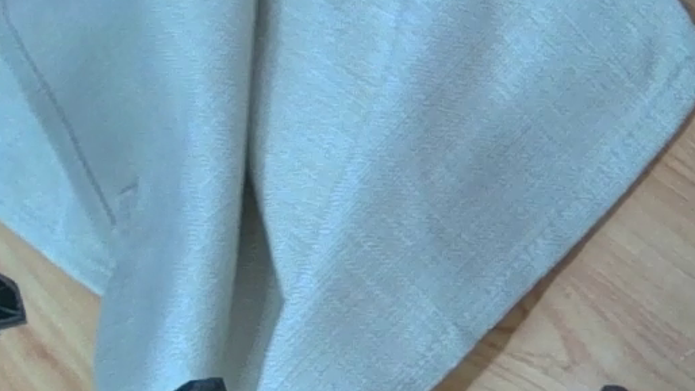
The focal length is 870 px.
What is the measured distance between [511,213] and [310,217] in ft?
0.235

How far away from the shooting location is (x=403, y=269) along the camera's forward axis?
253mm

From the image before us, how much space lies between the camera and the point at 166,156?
321 mm

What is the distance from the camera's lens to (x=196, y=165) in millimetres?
305

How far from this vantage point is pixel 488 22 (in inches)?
9.72

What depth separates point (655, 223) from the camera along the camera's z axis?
0.221 m

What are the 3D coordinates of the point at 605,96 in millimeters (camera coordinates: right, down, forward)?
(68, -26, 231)

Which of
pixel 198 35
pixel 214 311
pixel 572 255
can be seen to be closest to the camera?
pixel 572 255

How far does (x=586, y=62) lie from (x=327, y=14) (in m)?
0.097

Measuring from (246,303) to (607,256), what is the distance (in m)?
0.129

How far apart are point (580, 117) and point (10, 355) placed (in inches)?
10.67

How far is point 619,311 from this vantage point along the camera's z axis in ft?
0.731

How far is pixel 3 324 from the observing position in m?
0.245

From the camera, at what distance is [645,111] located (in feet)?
0.739

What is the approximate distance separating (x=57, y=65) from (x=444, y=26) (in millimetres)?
187

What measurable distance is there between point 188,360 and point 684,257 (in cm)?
16.6

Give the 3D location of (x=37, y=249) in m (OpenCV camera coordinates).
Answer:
(-0.131, 0.024, 0.380)

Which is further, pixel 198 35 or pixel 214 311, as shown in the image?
pixel 198 35

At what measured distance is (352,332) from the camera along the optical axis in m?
0.252

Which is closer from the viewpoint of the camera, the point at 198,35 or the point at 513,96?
the point at 513,96

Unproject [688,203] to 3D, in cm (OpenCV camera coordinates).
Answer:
(8.7, 0.2, 21.7)

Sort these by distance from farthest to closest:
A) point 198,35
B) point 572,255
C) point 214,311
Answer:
point 198,35 → point 214,311 → point 572,255

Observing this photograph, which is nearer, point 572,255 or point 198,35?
point 572,255
